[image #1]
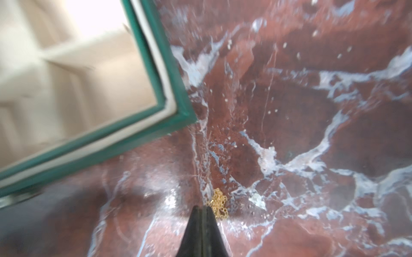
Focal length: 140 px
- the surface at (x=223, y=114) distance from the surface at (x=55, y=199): 6.6 in
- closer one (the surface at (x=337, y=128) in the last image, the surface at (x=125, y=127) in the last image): the surface at (x=125, y=127) in the last image
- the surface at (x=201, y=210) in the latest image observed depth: 3.5 in
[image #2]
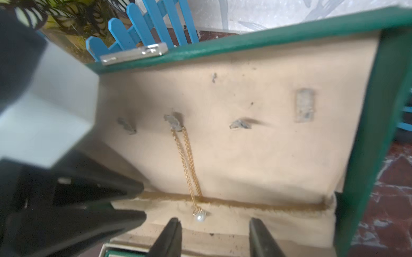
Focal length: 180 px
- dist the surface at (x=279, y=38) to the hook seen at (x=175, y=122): 3.0 in
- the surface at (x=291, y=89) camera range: 3.8 in
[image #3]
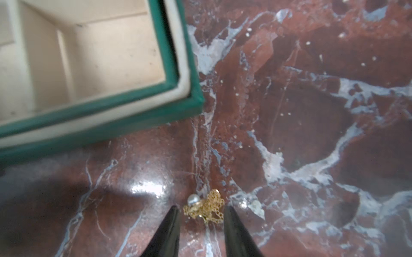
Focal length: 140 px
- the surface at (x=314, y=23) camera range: 4.3 in
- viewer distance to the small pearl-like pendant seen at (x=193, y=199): 4.5 in
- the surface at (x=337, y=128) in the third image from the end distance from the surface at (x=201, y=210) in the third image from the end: 5.0 in
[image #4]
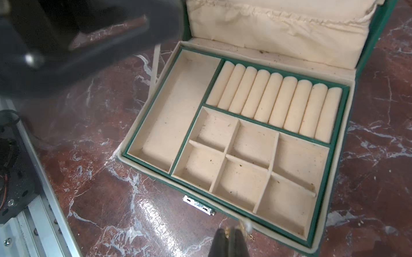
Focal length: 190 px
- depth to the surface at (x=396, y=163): 8.0 in
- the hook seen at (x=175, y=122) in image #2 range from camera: 4.8 in
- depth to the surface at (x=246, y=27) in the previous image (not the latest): 4.3 in
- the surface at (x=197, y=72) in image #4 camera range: 10.6 in
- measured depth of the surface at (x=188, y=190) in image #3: 4.5 in
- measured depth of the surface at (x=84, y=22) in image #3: 2.6 in
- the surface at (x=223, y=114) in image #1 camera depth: 4.9 in
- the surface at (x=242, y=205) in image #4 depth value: 7.8 in
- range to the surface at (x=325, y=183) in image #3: 4.5 in
